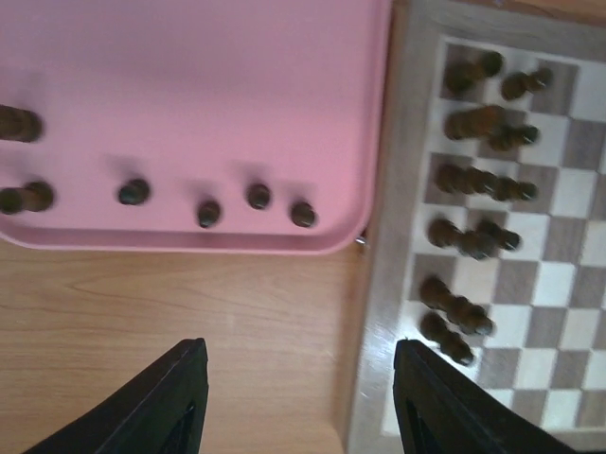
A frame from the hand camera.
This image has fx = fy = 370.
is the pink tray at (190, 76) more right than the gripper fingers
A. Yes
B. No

B

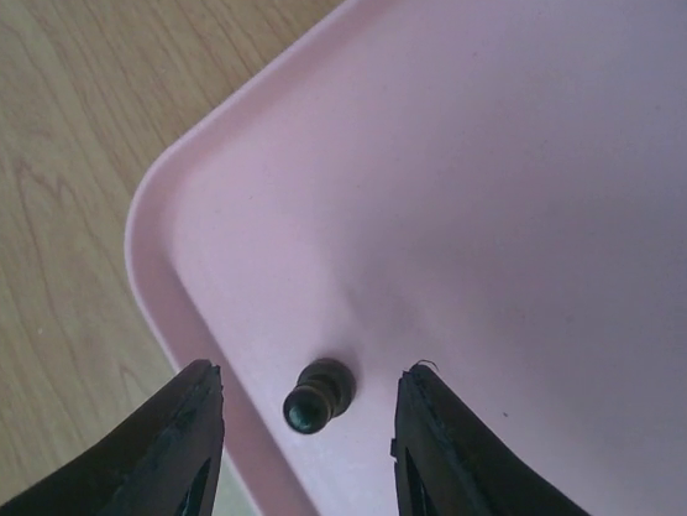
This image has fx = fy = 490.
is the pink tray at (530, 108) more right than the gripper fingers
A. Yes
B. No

A

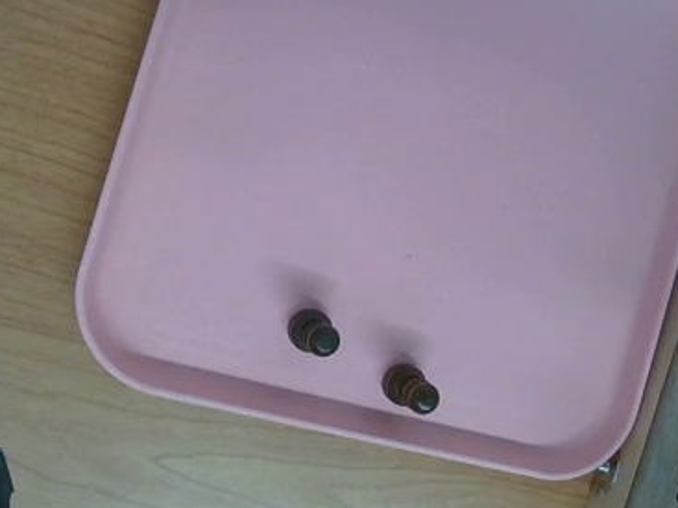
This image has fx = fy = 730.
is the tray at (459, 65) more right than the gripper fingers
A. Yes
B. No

A

